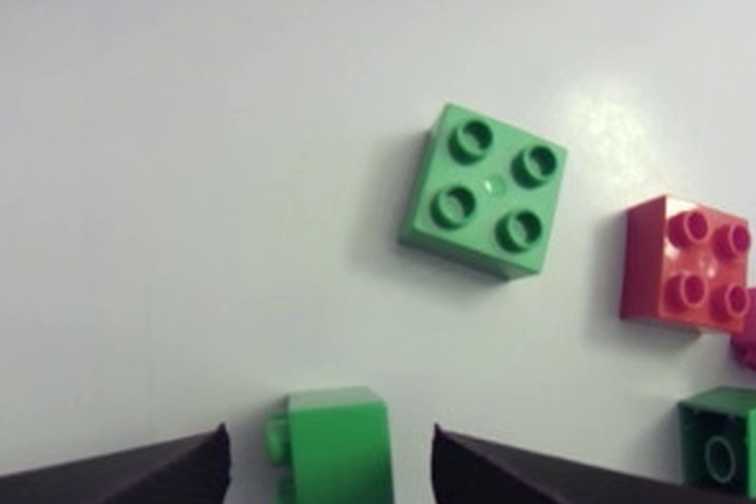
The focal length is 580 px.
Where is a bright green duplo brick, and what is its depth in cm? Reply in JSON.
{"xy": [327, 433], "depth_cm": 10.4}
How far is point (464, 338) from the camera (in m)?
0.142
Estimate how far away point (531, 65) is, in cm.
14.8
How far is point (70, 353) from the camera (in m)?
0.137
